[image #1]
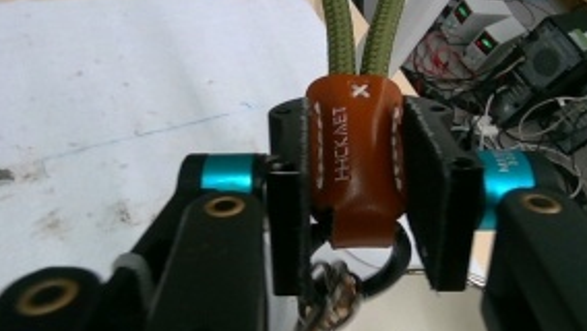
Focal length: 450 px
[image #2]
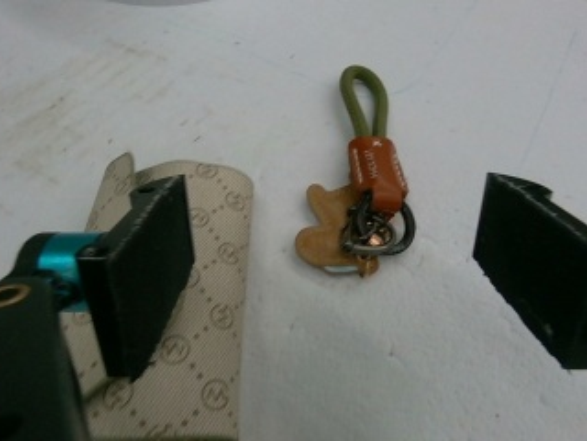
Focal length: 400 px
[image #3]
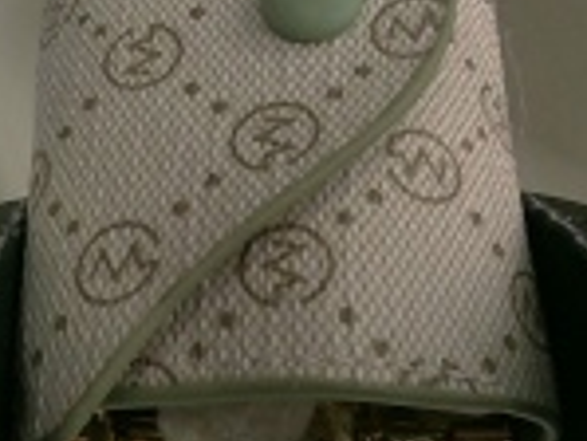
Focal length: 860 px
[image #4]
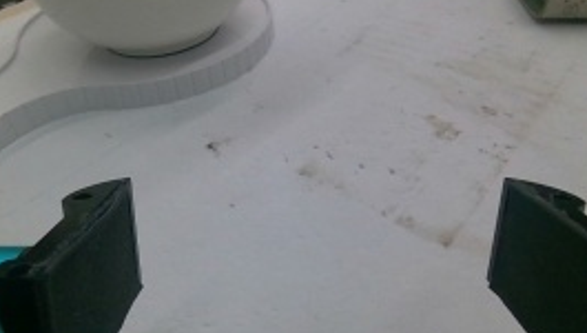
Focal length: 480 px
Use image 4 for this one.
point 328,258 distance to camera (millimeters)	188
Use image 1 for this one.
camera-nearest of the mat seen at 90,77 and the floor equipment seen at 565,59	mat
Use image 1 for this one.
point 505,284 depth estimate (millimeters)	74
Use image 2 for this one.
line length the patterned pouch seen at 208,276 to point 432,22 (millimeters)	245
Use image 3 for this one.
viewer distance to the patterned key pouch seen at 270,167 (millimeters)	90
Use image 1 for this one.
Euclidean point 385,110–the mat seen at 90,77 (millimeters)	276
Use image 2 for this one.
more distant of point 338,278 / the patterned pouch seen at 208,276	point 338,278
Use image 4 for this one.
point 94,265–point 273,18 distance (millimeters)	312
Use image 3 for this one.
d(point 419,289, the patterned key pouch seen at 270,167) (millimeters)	20
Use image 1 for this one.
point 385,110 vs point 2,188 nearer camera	point 385,110
